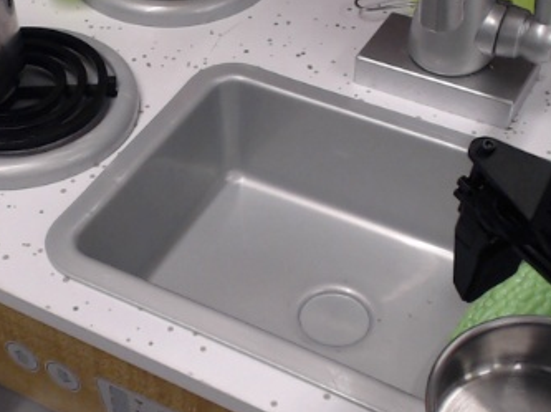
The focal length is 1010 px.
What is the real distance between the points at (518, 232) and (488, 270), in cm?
3.4
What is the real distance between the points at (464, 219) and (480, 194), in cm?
1.1
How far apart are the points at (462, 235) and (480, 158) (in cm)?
3.2
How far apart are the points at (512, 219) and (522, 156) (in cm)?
2.3
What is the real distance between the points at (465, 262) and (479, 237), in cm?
1.8
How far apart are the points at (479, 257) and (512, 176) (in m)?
0.036
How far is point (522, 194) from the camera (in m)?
0.352
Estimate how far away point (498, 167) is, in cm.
35.9
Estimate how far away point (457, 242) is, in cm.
38.2
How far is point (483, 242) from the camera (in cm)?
36.9
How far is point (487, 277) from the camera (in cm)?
39.9
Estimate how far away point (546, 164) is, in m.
0.360
